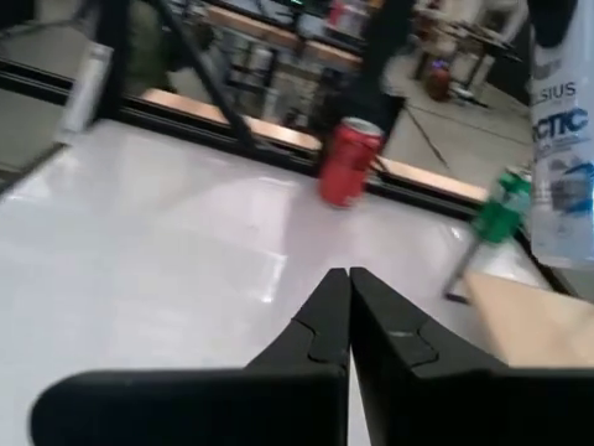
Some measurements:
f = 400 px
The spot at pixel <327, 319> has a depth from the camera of 7.4 cm.
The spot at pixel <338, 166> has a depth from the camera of 57.7 cm.
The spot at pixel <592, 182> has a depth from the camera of 21.9 cm.
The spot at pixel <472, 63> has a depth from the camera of 515.5 cm.
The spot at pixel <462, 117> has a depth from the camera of 495.0 cm.
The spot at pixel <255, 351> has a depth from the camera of 35.5 cm.
